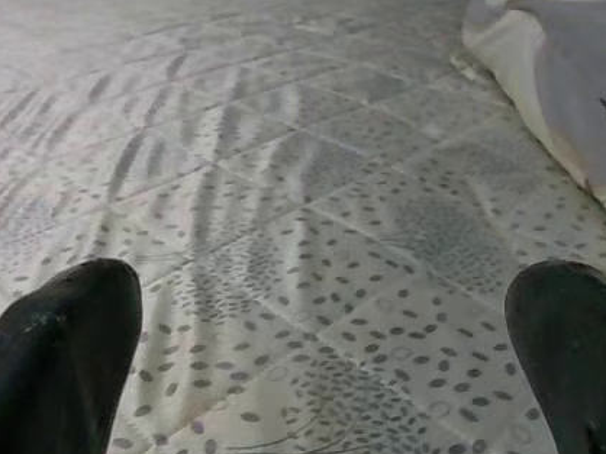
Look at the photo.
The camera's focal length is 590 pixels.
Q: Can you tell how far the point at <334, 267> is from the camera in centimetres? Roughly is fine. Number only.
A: 36
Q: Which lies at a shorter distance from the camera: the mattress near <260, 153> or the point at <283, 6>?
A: mattress near <260, 153>
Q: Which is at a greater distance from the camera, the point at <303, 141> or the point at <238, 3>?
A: point at <238, 3>
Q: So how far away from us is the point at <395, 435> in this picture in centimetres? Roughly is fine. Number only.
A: 26
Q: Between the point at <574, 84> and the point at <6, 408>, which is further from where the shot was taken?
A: point at <574, 84>
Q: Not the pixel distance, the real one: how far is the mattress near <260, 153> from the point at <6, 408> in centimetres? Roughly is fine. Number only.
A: 45
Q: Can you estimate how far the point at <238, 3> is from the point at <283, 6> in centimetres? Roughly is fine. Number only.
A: 8
